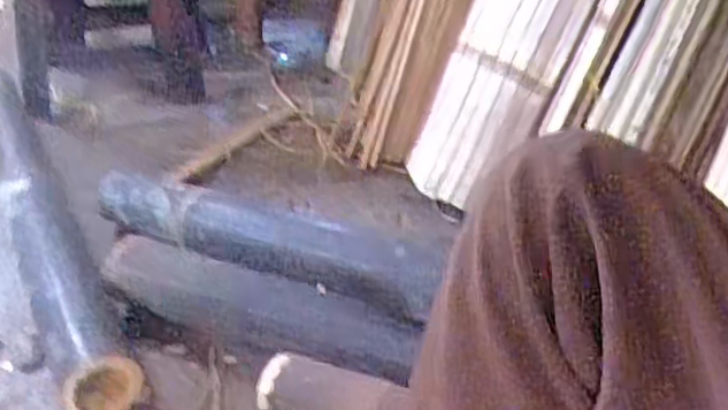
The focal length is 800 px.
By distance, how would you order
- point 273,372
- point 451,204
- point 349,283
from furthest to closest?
point 451,204, point 349,283, point 273,372

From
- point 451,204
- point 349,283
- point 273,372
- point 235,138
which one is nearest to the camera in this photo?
point 273,372

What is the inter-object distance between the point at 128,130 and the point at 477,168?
77.6 centimetres

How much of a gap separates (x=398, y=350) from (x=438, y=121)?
43.0 cm

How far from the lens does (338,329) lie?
888 mm

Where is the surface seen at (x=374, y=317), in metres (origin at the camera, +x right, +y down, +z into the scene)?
(0.012, 0.121, 0.873)

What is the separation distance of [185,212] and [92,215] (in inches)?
7.47

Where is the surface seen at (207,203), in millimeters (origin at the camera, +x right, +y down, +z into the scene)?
(-197, -2, 1020)

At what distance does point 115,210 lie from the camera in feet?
3.621

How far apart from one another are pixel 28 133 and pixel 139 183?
0.427 meters

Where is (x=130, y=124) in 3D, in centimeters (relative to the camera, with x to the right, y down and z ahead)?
(-45.9, -15.8, 159.5)

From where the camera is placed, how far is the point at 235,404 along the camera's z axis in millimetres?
910

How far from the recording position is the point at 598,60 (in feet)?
3.454

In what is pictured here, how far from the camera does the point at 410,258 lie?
2.809 feet

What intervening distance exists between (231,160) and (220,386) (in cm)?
74.6

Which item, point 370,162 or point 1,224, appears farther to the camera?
point 370,162

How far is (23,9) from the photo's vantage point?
4.884ft

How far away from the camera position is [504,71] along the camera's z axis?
1.081 meters

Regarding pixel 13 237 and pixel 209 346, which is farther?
pixel 13 237

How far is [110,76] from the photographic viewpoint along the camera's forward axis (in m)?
1.530

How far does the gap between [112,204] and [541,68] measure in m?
0.622

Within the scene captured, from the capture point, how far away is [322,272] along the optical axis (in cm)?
88.5

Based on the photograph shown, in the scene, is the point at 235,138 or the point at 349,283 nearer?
the point at 349,283
